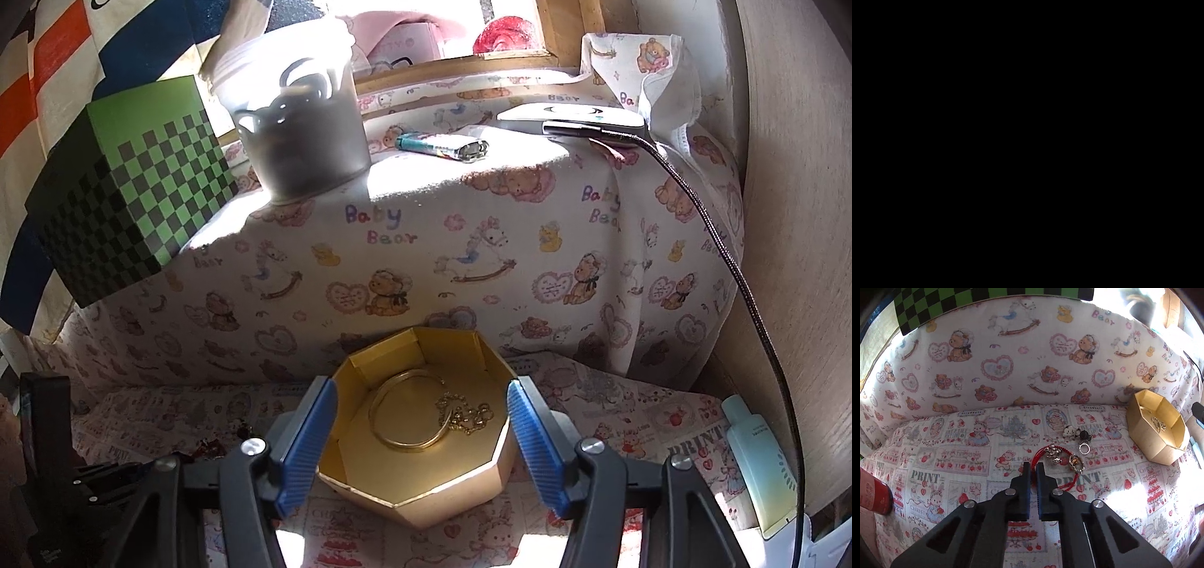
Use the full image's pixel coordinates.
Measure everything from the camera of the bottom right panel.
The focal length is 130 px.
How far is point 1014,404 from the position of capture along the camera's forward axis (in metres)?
0.178

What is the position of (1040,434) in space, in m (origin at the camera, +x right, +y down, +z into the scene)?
(0.011, 0.003, 0.152)

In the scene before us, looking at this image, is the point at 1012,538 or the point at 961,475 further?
the point at 961,475

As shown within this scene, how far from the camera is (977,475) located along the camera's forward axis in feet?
0.399

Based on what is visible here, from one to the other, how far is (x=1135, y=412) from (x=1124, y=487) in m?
0.103

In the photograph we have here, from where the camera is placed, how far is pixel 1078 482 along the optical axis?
119 millimetres

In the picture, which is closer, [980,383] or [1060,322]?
[1060,322]

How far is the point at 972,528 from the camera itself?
51mm

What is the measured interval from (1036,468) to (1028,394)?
3.80 inches

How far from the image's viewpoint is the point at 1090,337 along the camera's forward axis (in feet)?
0.328

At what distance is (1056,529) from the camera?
94 mm

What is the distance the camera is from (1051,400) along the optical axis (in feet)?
0.578

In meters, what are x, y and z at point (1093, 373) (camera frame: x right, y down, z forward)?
(0.077, -0.071, 0.138)

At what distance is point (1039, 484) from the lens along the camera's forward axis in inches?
3.50

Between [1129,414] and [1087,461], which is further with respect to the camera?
[1129,414]

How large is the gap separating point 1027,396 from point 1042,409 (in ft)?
0.085

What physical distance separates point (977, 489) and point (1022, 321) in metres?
0.163
